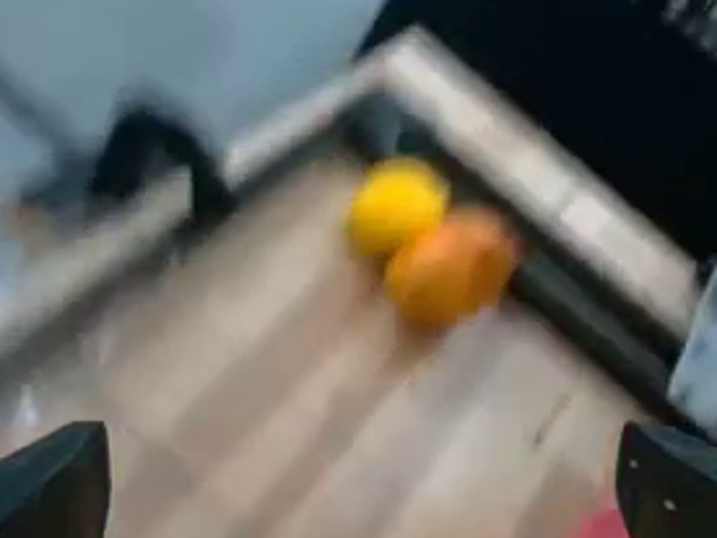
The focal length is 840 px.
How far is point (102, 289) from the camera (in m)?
0.45
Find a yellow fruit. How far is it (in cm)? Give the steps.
Pixel: (398, 209)
Edge pixels: (350, 231), (435, 177)
Span in the image = √((435 − 350)² + (231 − 177)²) = 101 px
True span ≈ 6.6 cm
Depth = focal length × true span ÷ span in the image = 840 × 6.6 ÷ 101 = 54.9 cm
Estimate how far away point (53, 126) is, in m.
1.72
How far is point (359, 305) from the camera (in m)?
0.52
